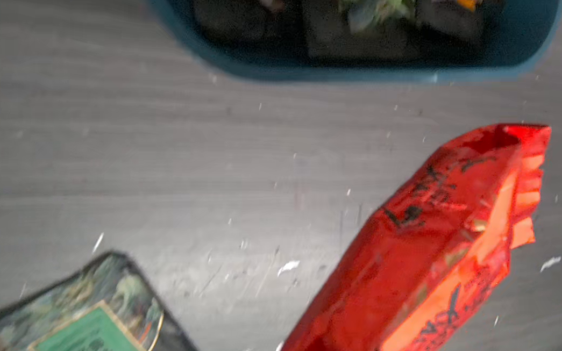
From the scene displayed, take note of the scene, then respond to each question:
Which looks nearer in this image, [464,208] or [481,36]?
[464,208]

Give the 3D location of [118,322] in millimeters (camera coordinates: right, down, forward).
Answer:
(-89, 79, 228)

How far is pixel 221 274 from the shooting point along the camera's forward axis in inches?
9.67

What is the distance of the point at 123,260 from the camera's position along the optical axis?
22.7 cm

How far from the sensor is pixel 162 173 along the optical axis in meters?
0.224

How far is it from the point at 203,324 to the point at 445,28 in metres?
0.233

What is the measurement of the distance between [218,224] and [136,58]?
0.321ft

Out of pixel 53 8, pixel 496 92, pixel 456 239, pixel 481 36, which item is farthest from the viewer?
pixel 496 92

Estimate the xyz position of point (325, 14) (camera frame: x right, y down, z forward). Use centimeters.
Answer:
(2.4, -7.7, 18.4)

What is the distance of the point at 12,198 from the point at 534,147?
23.2 cm

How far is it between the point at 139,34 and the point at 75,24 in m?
0.027

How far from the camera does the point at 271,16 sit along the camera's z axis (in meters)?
0.201

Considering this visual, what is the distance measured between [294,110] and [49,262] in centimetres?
15.4

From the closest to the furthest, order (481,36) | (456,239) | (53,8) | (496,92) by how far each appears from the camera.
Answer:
(456,239) → (53,8) → (481,36) → (496,92)

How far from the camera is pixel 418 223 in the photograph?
0.274 ft

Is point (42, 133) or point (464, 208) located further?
point (42, 133)

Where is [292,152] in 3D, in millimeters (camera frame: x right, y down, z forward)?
(10, -14, 242)

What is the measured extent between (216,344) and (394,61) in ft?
0.680

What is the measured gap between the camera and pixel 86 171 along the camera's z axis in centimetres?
21.4

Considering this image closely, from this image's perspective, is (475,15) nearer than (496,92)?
Yes

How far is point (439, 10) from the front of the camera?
19.7cm

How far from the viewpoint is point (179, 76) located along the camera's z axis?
0.709 feet

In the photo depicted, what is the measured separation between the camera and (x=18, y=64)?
0.198 meters
